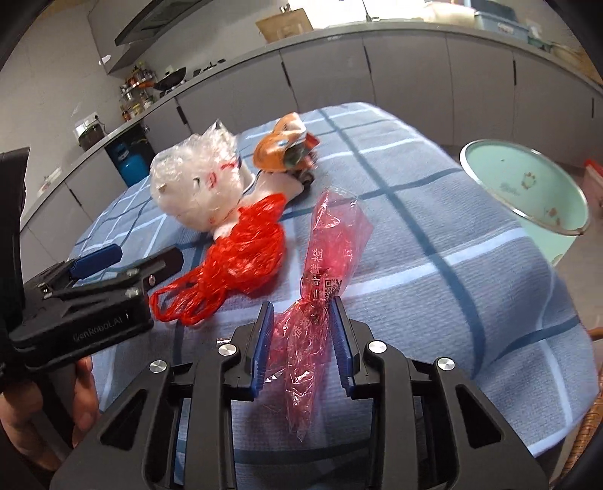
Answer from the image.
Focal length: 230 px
**Question:** For this image, determine the depth of the surface at (408, 244). Measure in millimetres. No need to be exact. Tell me briefly.
**Answer:** Looks like 165 millimeters.

**Question:** In this photo, does the surface at (426, 186) lie less than 500 millimeters from the point the shot was taken from? Return a boolean.
**Answer:** True

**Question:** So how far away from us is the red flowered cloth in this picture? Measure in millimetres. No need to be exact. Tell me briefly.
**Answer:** There isn't a red flowered cloth in this view.

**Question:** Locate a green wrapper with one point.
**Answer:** There isn't a green wrapper in this view.

**Question:** Locate a red plastic bag with one point.
**Answer:** (241, 251)

**Question:** Is a pink cellophane wrapper in the frame? Return a boolean.
**Answer:** True

